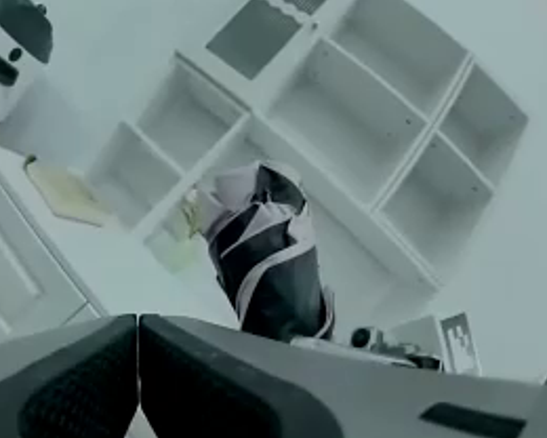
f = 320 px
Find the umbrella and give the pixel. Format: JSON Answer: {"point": [272, 260]}
